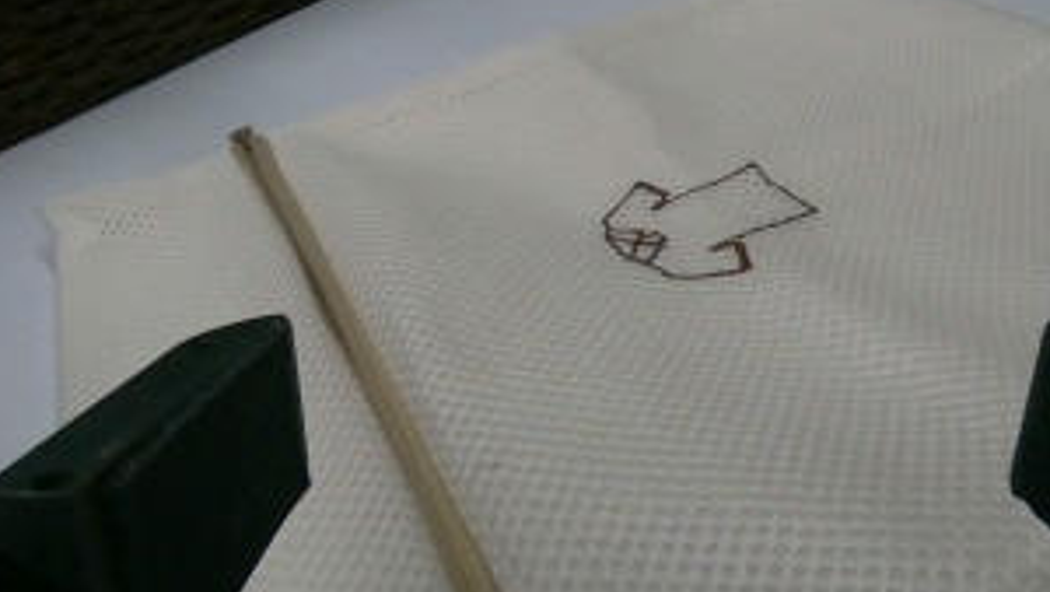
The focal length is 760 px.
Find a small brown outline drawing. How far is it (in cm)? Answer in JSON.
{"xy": [701, 225], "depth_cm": 24.3}
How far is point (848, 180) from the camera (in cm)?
25.4
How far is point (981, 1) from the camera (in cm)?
35.3
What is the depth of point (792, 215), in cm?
24.3
